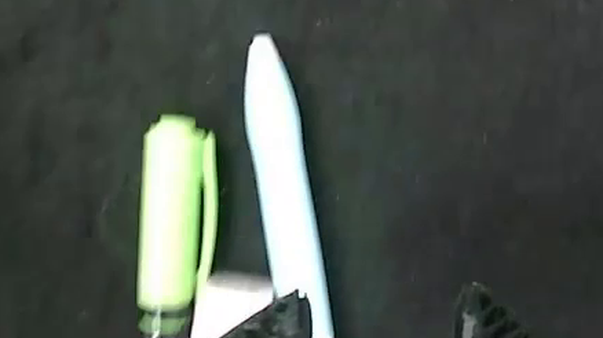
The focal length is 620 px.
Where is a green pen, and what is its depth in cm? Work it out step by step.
Position in the image: (178, 186)
Edge pixels: (138, 253), (212, 256)
Span in the image = √((212 − 138)² + (256 − 253)²) = 74 px
Physical span ≈ 1.7 cm
Distance from the camera = focal length × physical span / span in the image = 620 × 1.7 / 74 = 14.2 cm
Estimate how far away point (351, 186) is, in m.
0.15
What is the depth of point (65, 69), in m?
0.14
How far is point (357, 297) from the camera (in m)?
0.15
